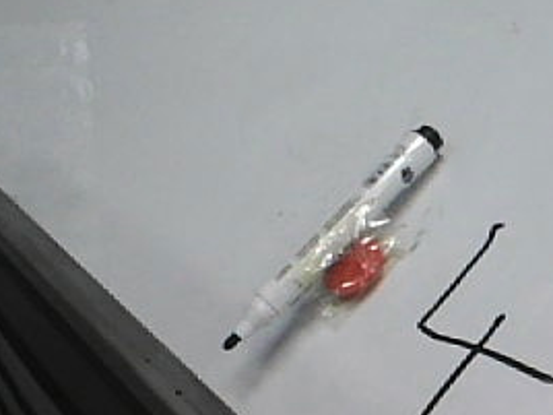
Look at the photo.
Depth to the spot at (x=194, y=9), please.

659 mm

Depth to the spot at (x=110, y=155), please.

624 mm

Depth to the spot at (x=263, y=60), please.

583 mm

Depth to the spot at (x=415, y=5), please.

525 mm

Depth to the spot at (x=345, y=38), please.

547 mm

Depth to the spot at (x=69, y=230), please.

603 mm

